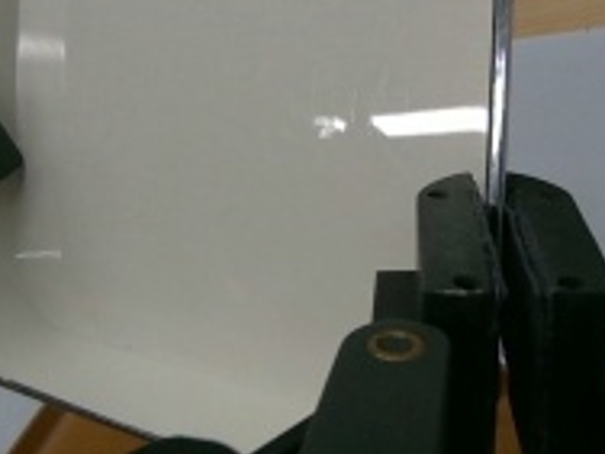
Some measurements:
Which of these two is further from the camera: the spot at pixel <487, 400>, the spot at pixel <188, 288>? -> the spot at pixel <188, 288>
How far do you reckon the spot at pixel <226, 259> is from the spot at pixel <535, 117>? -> about 226 millimetres
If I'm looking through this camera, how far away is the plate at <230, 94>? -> about 173 millimetres
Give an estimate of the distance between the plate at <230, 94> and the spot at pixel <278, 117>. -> about 16 millimetres
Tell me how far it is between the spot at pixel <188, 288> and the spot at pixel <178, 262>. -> about 7 millimetres
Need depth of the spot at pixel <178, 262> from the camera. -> about 184 millimetres
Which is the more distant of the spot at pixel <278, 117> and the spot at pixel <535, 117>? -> the spot at pixel <535, 117>
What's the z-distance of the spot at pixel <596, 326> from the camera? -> about 71 millimetres
